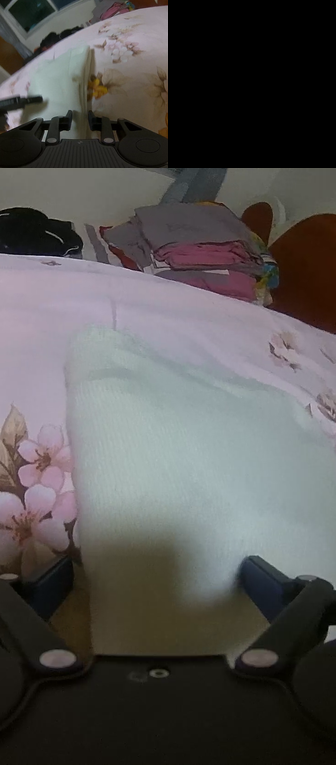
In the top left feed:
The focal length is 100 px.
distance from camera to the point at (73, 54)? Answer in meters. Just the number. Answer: 0.228
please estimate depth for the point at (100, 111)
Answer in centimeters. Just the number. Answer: 16.5
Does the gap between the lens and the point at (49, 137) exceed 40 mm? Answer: yes
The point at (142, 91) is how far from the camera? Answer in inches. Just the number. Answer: 5.8
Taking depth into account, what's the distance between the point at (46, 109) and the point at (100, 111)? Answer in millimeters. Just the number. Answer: 101
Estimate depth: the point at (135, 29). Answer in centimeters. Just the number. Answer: 26.3
